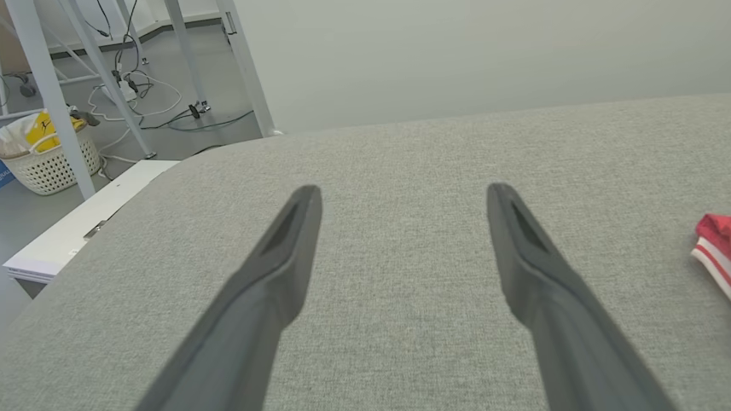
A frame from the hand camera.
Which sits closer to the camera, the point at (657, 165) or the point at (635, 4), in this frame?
The point at (657, 165)

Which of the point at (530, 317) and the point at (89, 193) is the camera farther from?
The point at (89, 193)

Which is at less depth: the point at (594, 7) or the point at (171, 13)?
The point at (594, 7)

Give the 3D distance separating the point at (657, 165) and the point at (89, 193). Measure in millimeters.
Around 1260 mm

